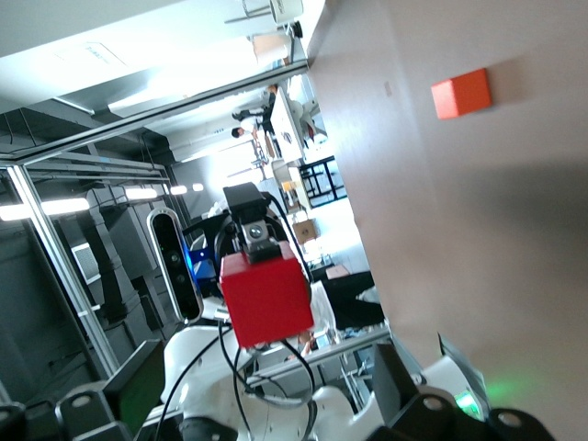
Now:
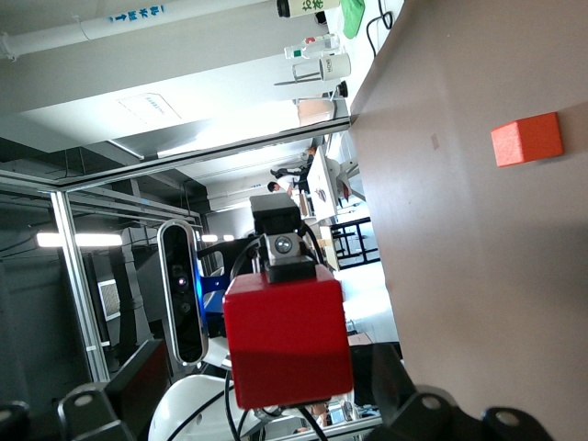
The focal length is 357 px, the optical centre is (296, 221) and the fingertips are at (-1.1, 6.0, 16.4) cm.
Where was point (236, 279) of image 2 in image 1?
[224, 261]
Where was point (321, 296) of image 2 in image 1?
[288, 271]
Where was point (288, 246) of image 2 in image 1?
[259, 232]
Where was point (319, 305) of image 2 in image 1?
[287, 278]
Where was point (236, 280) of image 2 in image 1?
[224, 262]
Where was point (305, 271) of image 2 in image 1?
[274, 253]
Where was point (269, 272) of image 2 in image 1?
[249, 256]
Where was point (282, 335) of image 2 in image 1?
[266, 299]
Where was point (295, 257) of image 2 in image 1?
[266, 241]
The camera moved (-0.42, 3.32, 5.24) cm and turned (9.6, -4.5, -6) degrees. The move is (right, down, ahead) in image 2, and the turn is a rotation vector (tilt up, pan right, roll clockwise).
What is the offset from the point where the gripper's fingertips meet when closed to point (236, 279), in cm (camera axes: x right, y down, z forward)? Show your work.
In image 1: (224, 261)
Lens distortion: small
With the camera's turn undone = (224, 261) rotated by (-9.6, 4.5, 6) degrees = (244, 316)
Shift in y = 316 - 279 = 37 px
Pixels from centre = 316 - 221 = 95 px
Depth = (focal length · move down - pixels from centre · move ahead) / shift = (357 · 3.32 - 95 · 5.24) / 37 = (1185.24 - 497.8) / 37 = 687.44 / 37 = 18.6 cm
Right of the camera = (x - centre x) · depth / focal length = (236 - 296) · 18.6 / 357 = -3.1 cm
Down from the camera = (y - centre y) · depth / focal length = (279 - 221) · 18.6 / 357 = 3.0 cm
From the fingertips = (right, down, depth) - fingertips = (-3.1, 3.0, 18.6) - (-1.1, 6.0, 16.4) = (-2.0, -3.0, 2.2) cm
Would closing now pinch that exact spot? no
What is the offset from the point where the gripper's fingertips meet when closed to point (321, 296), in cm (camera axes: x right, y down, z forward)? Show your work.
In image 1: (288, 271)
Lens distortion: small
With the camera's turn undone = (288, 271) rotated by (-9.6, 4.5, 6) degrees = (308, 334)
Shift in y = 334 - 296 = 38 px
Pixels from centre = 334 - 221 = 113 px
Depth = (focal length · move down - pixels from centre · move ahead) / shift = (357 · 3.32 - 113 · 5.24) / 38 = (1185.24 - 592.12) / 38 = 593.12 / 38 = 15.6 cm
Right of the camera = (x - centre x) · depth / focal length = (321 - 296) · 15.6 / 357 = 1.1 cm
Down from the camera = (y - centre y) · depth / focal length = (296 - 221) · 15.6 / 357 = 3.3 cm
From the fingertips = (right, down, depth) - fingertips = (1.1, 3.3, 15.6) - (-1.1, 6.0, 16.4) = (2.2, -2.7, -0.8) cm
Would closing now pinch that exact spot? no
